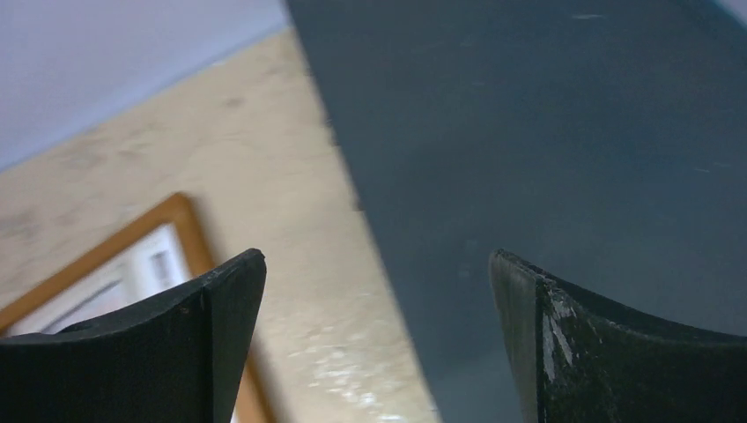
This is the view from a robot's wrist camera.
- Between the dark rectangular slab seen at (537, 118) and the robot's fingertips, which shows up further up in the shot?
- the dark rectangular slab seen at (537, 118)
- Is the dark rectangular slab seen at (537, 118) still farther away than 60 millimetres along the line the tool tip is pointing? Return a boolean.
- true
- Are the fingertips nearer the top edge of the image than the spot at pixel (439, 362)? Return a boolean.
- true
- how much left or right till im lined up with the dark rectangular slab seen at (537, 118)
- right by 113 millimetres
